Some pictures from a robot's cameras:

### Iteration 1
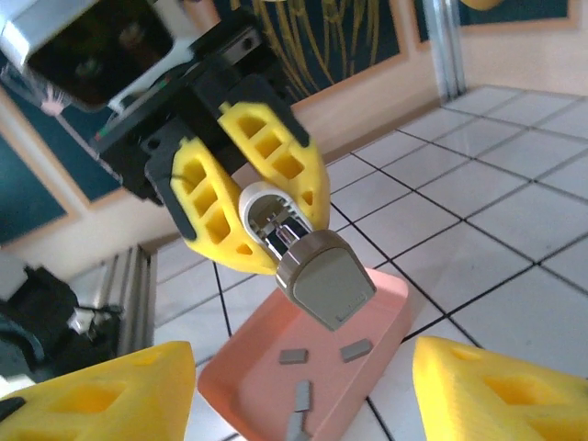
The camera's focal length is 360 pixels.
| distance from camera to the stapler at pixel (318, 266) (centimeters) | 12 |
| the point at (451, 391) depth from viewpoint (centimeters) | 7 |
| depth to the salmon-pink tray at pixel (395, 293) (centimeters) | 34 |

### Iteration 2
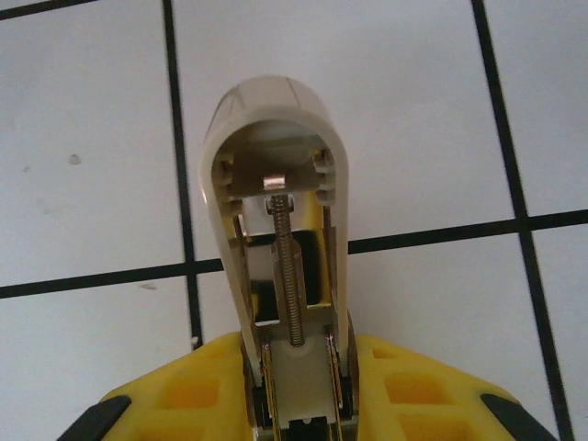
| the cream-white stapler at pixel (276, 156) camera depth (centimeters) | 6 |

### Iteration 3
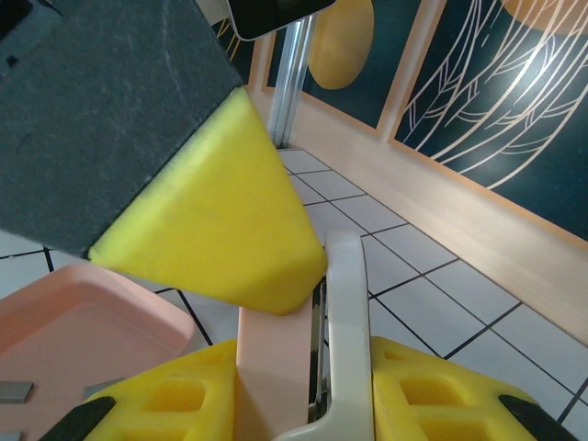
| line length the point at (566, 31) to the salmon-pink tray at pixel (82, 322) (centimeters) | 59 |
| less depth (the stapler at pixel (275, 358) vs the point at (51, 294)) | stapler at pixel (275, 358) |
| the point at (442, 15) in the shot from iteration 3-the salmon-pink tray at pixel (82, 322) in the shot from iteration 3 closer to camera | salmon-pink tray at pixel (82, 322) in the shot from iteration 3 |
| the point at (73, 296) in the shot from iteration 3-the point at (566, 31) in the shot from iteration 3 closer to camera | point at (73, 296) in the shot from iteration 3 |
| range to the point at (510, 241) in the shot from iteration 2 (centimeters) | 10 |
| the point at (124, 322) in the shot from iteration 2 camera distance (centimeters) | 11 |
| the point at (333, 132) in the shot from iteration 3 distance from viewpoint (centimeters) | 72 |
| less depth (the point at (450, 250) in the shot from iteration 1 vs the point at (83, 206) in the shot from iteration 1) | point at (450, 250) in the shot from iteration 1 |
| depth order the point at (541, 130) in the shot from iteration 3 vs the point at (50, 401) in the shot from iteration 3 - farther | point at (541, 130) in the shot from iteration 3 |
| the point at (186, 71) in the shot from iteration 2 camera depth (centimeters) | 12 |
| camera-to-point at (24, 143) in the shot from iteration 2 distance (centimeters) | 13 |
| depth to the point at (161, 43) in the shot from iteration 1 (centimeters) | 14 |
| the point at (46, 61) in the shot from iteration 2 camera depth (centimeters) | 13 |
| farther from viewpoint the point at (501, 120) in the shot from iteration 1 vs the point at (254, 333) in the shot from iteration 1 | point at (501, 120) in the shot from iteration 1 |
